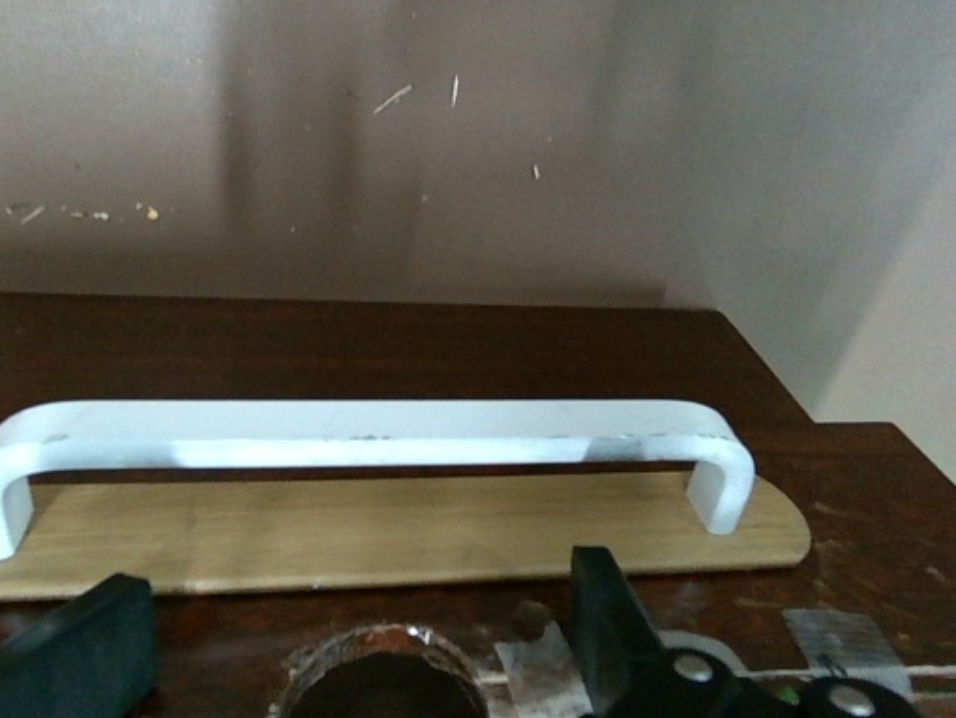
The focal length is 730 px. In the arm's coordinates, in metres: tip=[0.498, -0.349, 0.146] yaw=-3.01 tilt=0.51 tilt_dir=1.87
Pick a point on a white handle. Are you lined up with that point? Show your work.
White handle: at (83, 432)
Going straight down, the gripper lands at: (338, 233)
Gap right in the image ≈ -0.055 m
Gap up in the image ≈ 0.034 m, ignoring height (the point only appears below the landing spot because of the viewpoint)
Image right, in the arm's axes = (cos(yaw), sin(yaw)) = (cos(-3.01), sin(-3.01)) = (-0.991, -0.131)
Image up, in the arm's axes = (-sin(yaw), cos(yaw)) = (0.131, -0.991)
Move = gap right · image right + gap up · image up = -0.055 · (-0.991, -0.131) + 0.034 · (0.131, -0.991) = (0.059, -0.026) m
Goal = tip + move = (0.498, -0.349) + (0.059, -0.026) = (0.557, -0.375) m
Length of the move = √(0.059² + (-0.026)²) = 0.064 m
Lined up (within 0.02 m)? 0.064 ≥ 0.02, so no
